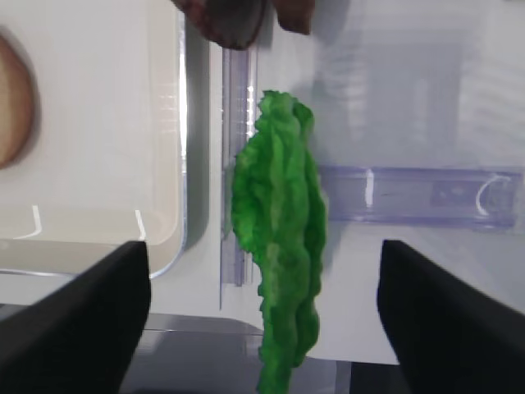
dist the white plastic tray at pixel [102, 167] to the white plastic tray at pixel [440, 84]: 8 inches.
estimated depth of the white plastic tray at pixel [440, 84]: 9 inches.
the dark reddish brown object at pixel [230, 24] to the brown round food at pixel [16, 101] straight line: 5 inches.
